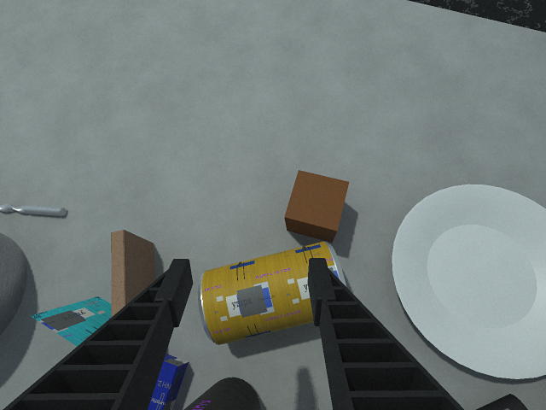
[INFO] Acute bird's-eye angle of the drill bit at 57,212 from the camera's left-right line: 6°
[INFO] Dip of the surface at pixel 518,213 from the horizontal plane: 25°
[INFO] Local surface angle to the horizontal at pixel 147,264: 90°
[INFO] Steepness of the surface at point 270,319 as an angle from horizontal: 45°
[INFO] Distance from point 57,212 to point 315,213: 0.298 meters
